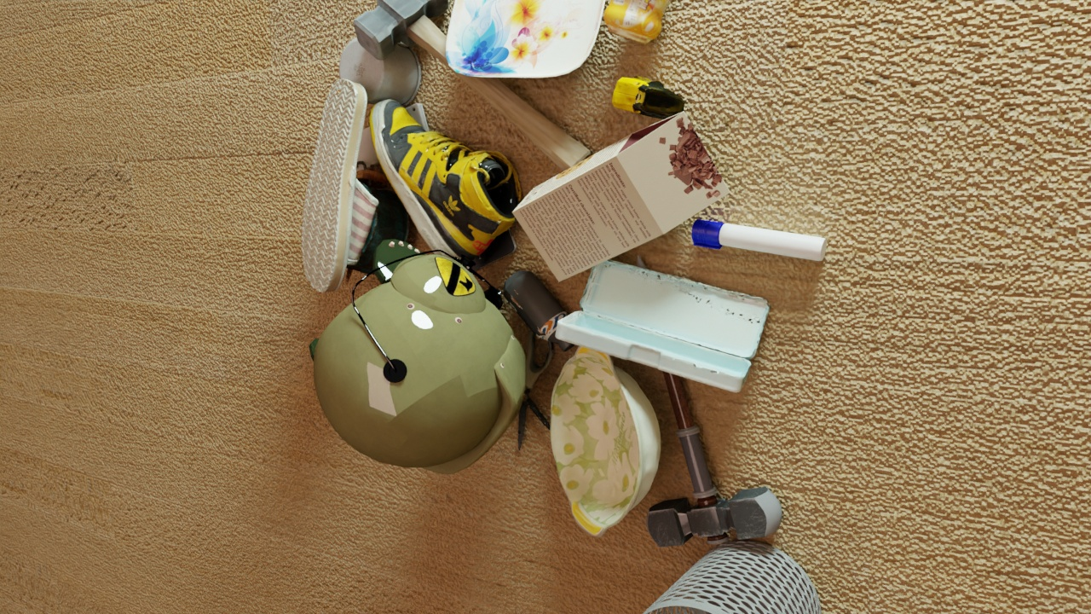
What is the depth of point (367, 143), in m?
1.042
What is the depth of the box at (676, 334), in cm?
81.4
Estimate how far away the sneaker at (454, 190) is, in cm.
94.7
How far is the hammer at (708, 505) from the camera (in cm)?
86.3
